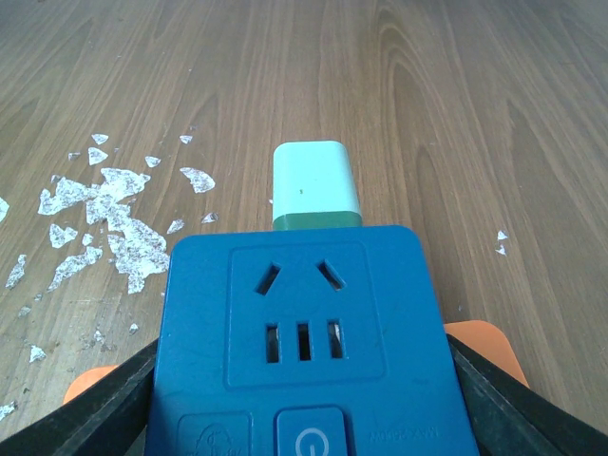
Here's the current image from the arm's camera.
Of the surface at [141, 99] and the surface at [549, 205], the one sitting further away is the surface at [141, 99].
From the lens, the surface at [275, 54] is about 31 cm away.
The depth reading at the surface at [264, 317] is 8 cm.
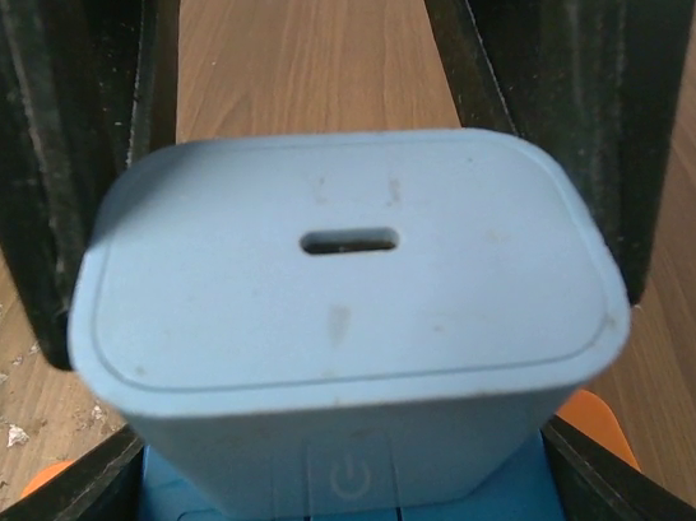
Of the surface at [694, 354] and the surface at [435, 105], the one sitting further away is the surface at [435, 105].
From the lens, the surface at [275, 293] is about 4 cm away.
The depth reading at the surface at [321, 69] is 30 cm.
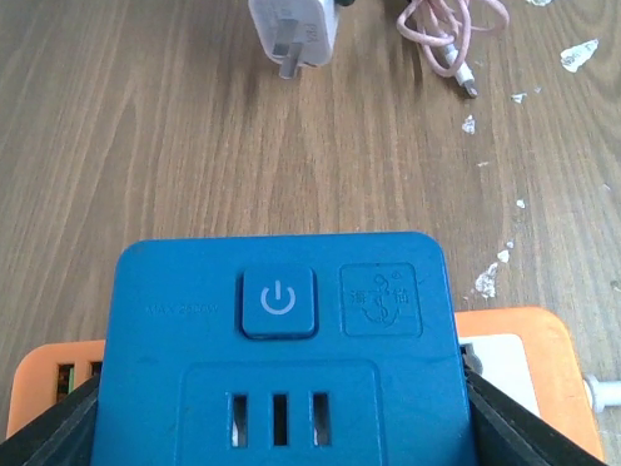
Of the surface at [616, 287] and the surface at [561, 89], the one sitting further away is the surface at [561, 89].
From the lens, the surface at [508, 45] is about 22 cm away.
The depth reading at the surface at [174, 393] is 8 cm.
